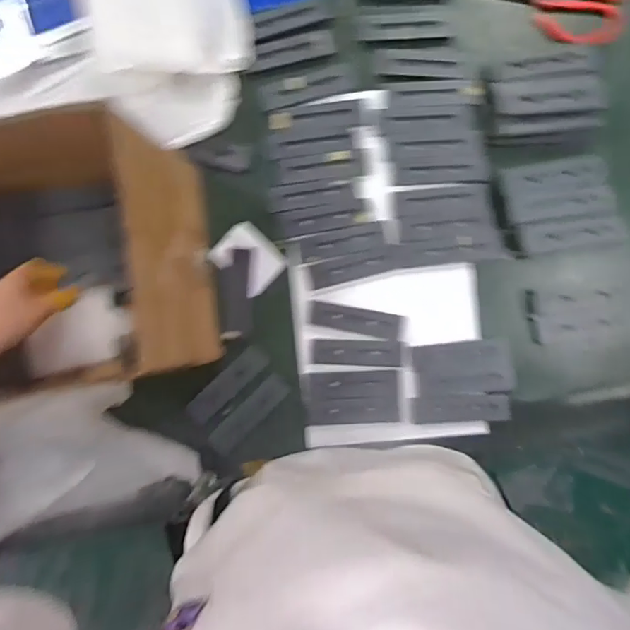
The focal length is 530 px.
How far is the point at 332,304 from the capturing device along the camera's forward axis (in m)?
0.614

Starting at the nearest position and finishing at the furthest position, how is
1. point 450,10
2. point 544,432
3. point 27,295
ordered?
point 27,295 → point 450,10 → point 544,432

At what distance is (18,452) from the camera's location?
0.638m

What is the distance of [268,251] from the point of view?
0.626 meters

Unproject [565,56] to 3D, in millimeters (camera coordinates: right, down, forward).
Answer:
(274, -283, 550)

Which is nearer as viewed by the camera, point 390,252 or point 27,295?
point 27,295

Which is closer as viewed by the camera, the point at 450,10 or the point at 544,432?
the point at 450,10

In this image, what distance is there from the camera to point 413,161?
602 mm

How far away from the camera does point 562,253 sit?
569mm

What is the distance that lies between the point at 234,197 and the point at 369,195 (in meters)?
0.158

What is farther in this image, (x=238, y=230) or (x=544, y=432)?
(x=544, y=432)

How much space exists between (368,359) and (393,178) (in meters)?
0.214

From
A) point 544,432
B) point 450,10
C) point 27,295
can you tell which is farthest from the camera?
point 544,432

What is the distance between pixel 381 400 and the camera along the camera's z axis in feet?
2.004

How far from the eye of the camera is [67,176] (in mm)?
606

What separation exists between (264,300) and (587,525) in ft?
3.771

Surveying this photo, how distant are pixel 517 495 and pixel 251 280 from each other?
3.458 ft

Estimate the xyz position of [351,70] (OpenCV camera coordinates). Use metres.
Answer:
(0.044, -0.288, 0.609)

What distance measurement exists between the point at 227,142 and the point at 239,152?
17 millimetres

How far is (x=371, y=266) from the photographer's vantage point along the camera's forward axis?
0.614m

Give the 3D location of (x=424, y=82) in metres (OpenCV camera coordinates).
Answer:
(0.128, -0.270, 0.596)

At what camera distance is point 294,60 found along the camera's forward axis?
0.609 meters

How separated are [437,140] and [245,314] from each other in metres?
0.303
